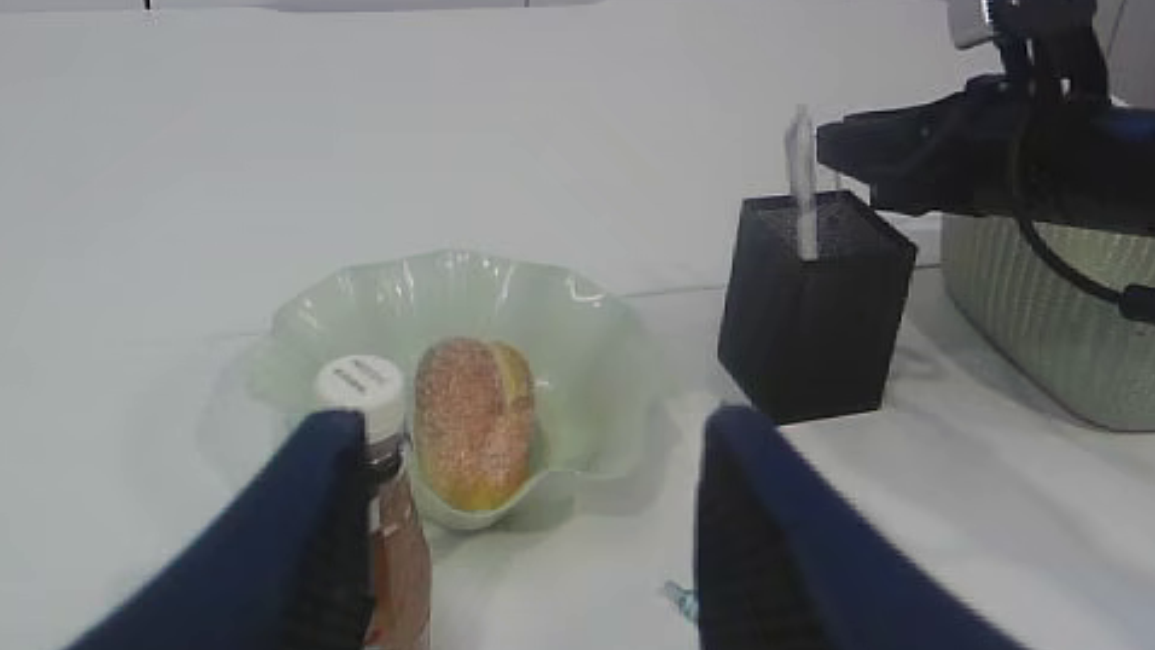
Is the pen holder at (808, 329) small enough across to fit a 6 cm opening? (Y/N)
N
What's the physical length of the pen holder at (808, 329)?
roughly 13.4 cm
